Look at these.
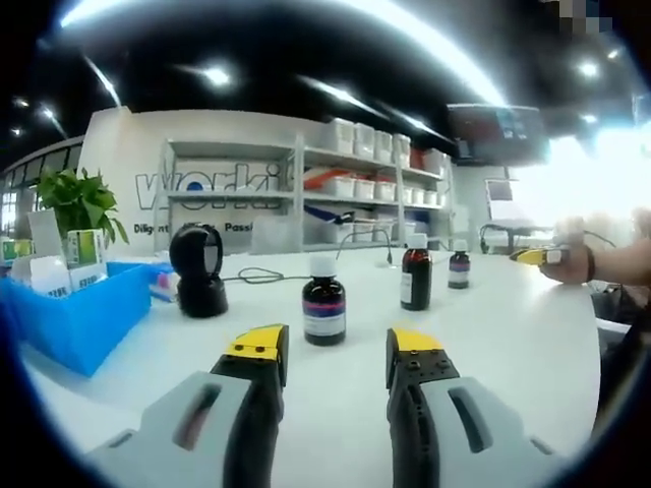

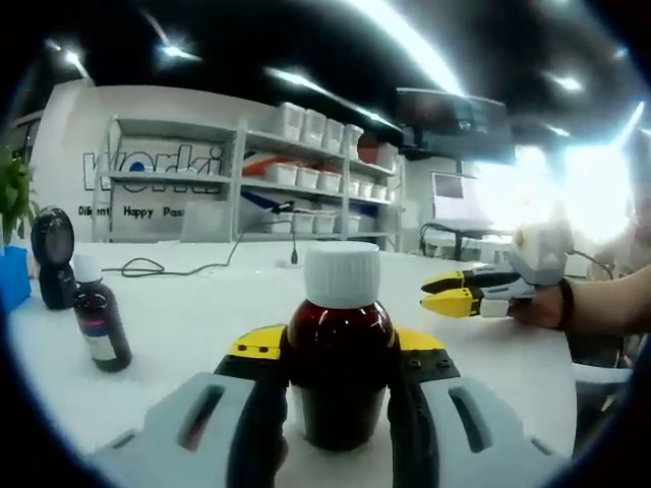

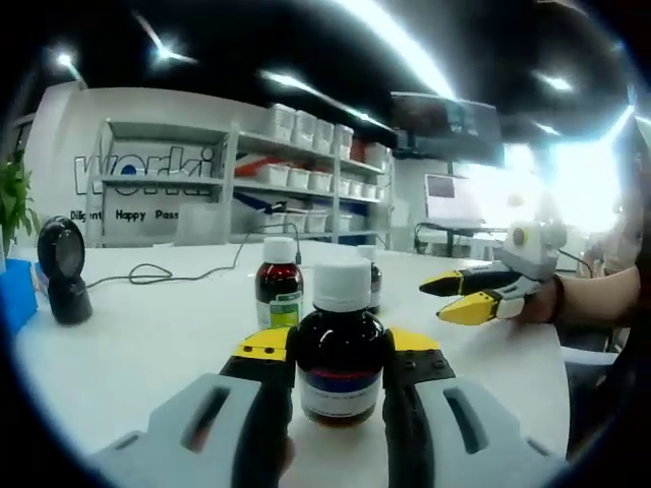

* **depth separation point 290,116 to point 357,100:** 91.9 centimeters
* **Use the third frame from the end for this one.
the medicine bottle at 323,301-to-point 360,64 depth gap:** 204.9 centimeters
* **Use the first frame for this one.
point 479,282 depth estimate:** 41.2 centimeters
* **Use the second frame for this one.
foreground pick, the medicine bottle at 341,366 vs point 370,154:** the medicine bottle at 341,366
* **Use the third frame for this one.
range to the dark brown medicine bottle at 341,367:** 8.3 centimeters
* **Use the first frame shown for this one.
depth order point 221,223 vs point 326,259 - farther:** point 221,223
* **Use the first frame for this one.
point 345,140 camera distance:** 253.5 centimeters
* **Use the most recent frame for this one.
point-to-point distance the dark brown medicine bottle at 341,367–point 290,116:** 257.2 centimeters
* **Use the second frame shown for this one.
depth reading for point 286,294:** 34.5 centimeters
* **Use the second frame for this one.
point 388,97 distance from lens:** 320.5 centimeters
